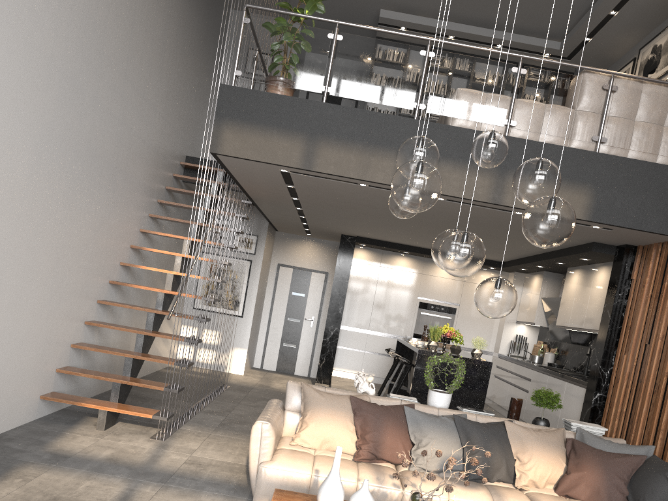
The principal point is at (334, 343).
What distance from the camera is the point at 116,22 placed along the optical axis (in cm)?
543

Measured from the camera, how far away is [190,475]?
4.47 meters

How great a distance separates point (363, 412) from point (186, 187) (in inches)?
221

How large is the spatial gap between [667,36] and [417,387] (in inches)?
210

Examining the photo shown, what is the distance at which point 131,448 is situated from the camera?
4886 millimetres

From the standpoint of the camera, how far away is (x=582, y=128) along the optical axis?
512cm

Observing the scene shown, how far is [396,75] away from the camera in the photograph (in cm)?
509

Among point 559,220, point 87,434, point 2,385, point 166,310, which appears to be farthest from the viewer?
point 166,310

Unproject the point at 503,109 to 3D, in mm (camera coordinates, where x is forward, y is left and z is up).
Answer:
(5113, -1516, 2097)

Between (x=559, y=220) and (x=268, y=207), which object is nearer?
(x=559, y=220)

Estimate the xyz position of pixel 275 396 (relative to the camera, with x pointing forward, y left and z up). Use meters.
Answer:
(8.45, 0.86, -0.78)

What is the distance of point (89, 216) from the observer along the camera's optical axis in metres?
5.58

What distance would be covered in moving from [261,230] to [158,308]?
3.73 m

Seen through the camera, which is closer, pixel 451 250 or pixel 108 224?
pixel 451 250

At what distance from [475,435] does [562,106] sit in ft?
10.0

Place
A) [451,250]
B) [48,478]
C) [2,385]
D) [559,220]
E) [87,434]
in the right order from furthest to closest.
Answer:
[87,434]
[2,385]
[48,478]
[451,250]
[559,220]

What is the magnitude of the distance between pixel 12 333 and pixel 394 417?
313 centimetres

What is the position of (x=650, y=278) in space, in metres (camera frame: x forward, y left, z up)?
(5.58, -3.09, 0.64)

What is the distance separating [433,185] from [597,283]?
5.07 m

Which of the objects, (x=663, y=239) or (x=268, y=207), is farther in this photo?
(x=268, y=207)

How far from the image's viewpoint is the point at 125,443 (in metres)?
4.98

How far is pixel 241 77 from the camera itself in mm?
5092

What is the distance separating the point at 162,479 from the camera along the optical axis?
4.30 metres
